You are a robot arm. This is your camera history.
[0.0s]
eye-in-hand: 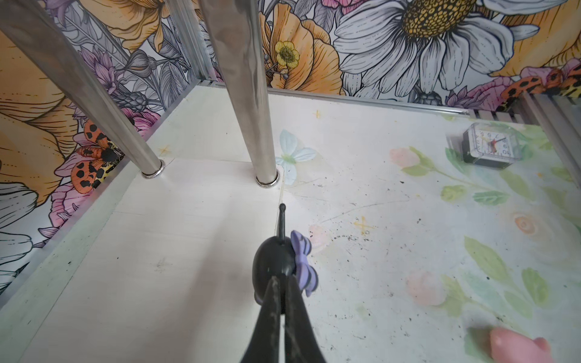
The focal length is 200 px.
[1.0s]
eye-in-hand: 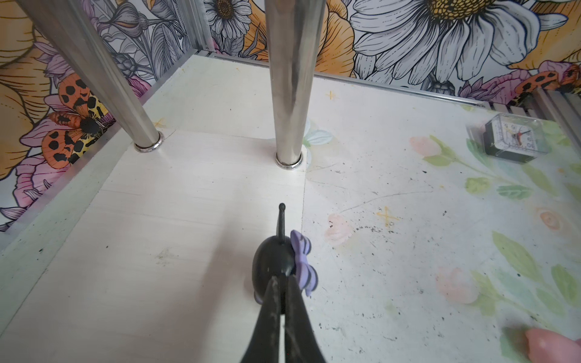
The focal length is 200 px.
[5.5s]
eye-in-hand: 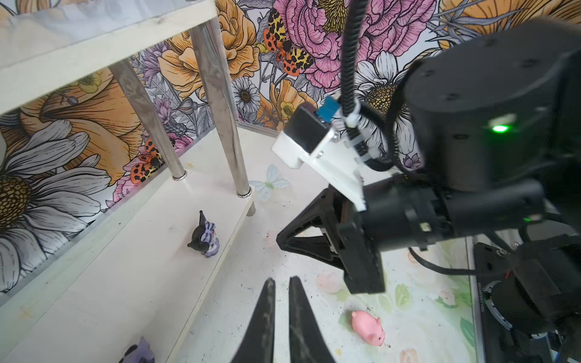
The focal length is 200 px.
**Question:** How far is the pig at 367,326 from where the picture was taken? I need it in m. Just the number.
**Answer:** 0.290

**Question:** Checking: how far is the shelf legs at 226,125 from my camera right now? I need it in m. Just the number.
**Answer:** 0.301

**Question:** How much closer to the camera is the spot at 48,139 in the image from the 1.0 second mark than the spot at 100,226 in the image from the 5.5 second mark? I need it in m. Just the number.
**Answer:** 0.169

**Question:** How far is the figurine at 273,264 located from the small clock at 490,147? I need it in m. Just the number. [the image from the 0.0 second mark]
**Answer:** 0.381

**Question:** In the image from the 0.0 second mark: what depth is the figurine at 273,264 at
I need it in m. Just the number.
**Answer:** 0.110

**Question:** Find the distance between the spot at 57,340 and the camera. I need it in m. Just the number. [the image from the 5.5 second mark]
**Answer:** 0.261

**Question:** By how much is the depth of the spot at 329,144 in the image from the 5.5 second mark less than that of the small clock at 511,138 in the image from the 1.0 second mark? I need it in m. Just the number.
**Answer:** 0.121

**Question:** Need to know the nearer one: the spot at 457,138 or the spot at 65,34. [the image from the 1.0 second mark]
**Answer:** spot at 65,34

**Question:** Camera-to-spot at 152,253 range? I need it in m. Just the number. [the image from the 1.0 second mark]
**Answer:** 0.167

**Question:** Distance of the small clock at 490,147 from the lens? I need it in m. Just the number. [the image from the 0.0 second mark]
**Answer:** 0.305

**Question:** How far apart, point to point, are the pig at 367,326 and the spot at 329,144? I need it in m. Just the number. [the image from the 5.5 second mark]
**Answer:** 0.268

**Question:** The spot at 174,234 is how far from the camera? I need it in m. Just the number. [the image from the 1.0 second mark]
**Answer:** 0.176

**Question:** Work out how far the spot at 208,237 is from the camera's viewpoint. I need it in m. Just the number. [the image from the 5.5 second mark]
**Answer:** 0.288

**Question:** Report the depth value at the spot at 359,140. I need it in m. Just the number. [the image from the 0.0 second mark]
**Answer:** 0.369

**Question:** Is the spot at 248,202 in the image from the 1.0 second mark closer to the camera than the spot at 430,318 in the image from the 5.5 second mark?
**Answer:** yes

